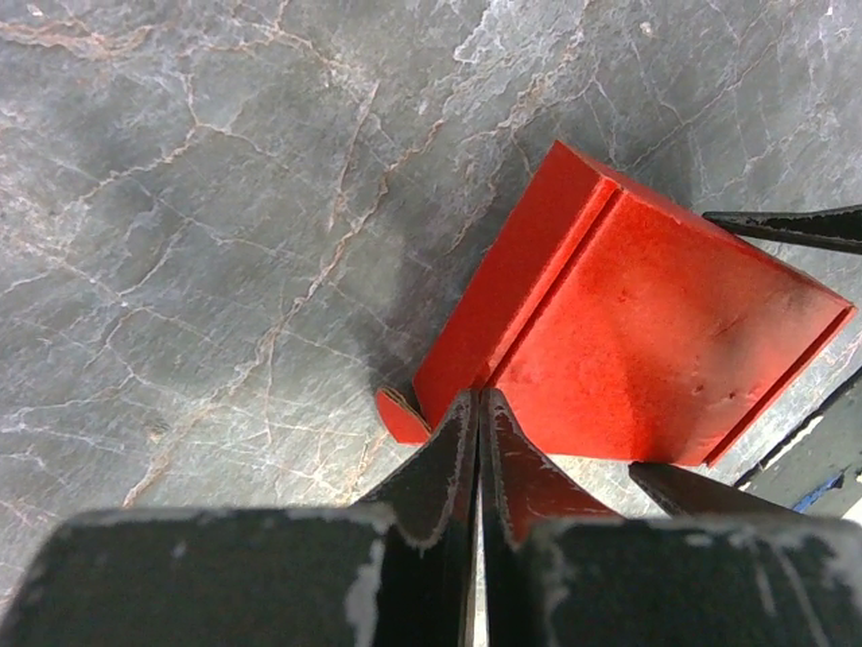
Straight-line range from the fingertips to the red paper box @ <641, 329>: 49 mm.
